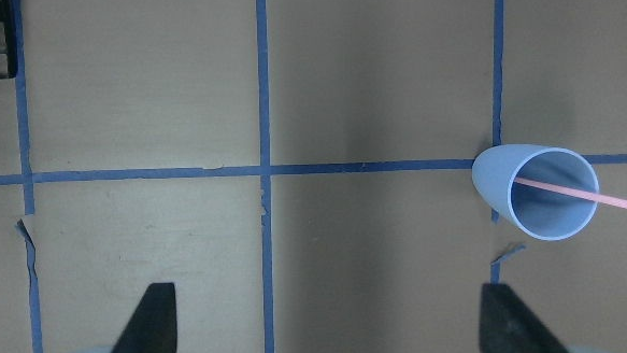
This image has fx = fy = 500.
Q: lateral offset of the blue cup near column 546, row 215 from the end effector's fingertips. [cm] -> About 22.9 centimetres right.
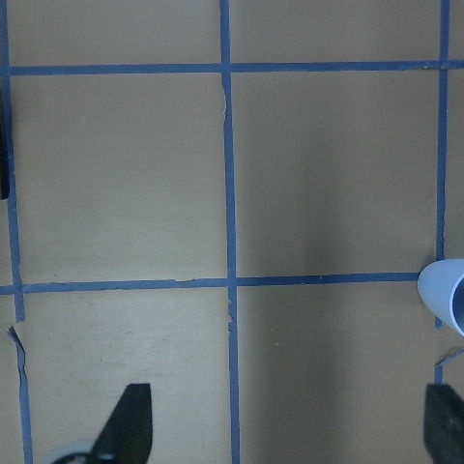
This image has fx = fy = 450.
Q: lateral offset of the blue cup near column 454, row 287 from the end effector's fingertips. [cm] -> About 18.1 centimetres right.
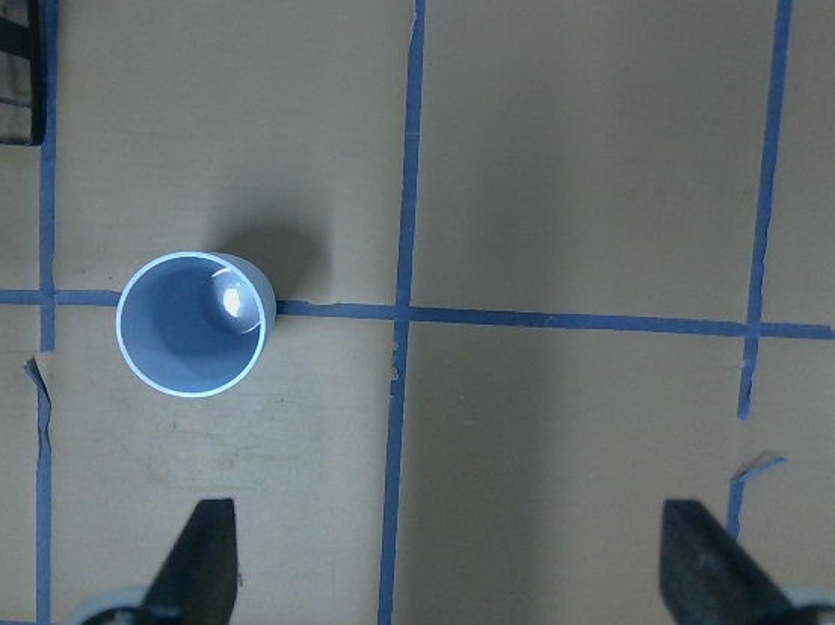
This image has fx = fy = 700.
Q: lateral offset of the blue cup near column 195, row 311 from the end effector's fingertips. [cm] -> About 14.4 centimetres left.
